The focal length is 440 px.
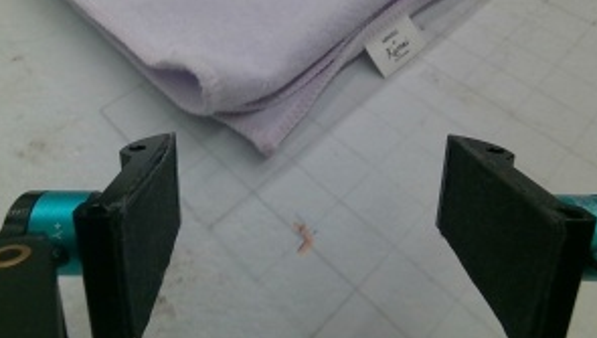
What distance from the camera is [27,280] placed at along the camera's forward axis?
0.193ft

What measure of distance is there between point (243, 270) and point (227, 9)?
0.118 metres

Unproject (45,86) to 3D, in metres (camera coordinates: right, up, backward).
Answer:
(-0.108, 0.035, -0.178)

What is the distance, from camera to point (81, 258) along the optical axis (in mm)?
69

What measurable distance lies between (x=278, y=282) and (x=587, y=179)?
117mm

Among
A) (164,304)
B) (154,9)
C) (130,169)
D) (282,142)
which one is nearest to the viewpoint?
(130,169)

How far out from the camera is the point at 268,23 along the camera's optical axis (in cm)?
18.7

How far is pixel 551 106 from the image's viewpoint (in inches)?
7.18

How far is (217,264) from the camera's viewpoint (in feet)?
0.465

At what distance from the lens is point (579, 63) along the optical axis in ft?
0.643

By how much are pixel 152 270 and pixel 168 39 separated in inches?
4.89

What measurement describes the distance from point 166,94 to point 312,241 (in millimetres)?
78

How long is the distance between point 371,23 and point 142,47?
0.316 feet

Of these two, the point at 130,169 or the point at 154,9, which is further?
the point at 154,9

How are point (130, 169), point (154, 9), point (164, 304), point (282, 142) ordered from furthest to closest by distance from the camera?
point (154, 9) → point (282, 142) → point (164, 304) → point (130, 169)

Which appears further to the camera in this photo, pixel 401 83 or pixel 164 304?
pixel 401 83

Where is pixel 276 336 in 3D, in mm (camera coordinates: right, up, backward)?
(-7, -49, -131)

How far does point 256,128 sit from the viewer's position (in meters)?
0.163

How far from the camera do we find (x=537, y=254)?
74 mm

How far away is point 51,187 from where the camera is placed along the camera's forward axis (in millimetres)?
153

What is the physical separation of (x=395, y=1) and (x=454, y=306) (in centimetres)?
12.9

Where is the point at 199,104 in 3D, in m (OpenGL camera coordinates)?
(-0.036, 0.023, -0.155)
